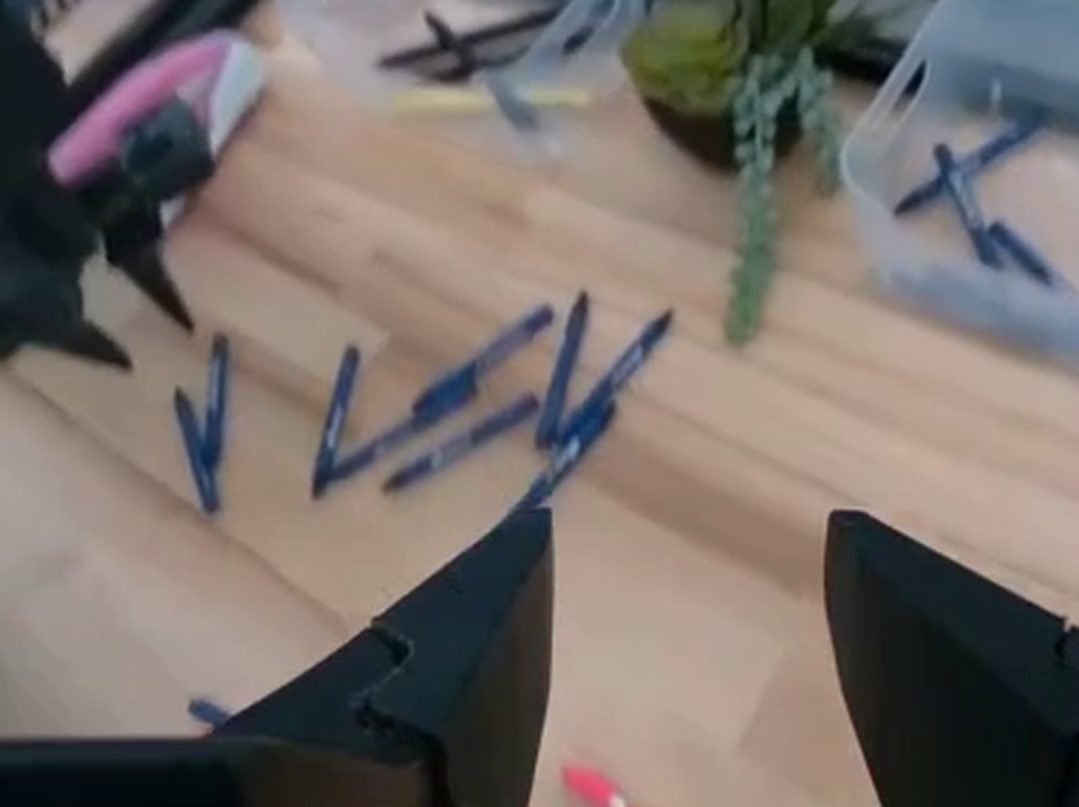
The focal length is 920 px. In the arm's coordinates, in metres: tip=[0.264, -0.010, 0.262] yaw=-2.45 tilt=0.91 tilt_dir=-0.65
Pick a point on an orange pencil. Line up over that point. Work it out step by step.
Orange pencil: pixel (584, 780)
Where the gripper would land: (854, 796)
Gap right in the picture ≈ -0.102 m
Gap up in the picture ≈ 0.007 m
Picture right, in the arm's axes = (cos(yaw), sin(yaw)) = (cos(-2.45), sin(-2.45)) = (-0.770, -0.638)
Picture up, in the arm's axes = (-sin(yaw), cos(yaw)) = (0.638, -0.770)
Move = gap right · picture right + gap up · picture up = -0.102 · (-0.770, -0.638) + 0.007 · (0.638, -0.770) = (0.083, 0.060) m
Goal = tip + move = (0.264, -0.010) + (0.083, 0.060) = (0.347, 0.050) m
Distance to move = √(0.083² + 0.060²) = 0.102 m
Lined up to begin with (within 0.02 m)? 0.102 ≥ 0.02, so no
